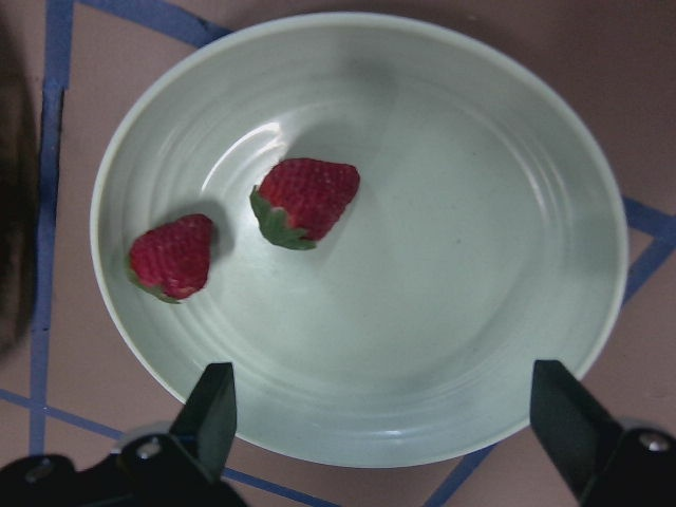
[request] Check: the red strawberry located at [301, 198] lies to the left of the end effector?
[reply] yep
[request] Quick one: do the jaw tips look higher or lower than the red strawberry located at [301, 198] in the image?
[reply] lower
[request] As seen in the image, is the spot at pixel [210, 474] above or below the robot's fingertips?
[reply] below
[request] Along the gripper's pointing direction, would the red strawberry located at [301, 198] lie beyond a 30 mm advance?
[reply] nope
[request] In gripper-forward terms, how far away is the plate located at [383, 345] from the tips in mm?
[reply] 62 mm
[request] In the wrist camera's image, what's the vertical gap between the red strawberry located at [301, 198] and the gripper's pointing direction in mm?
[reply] up: 55 mm
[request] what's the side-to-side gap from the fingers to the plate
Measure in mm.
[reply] right: 4 mm
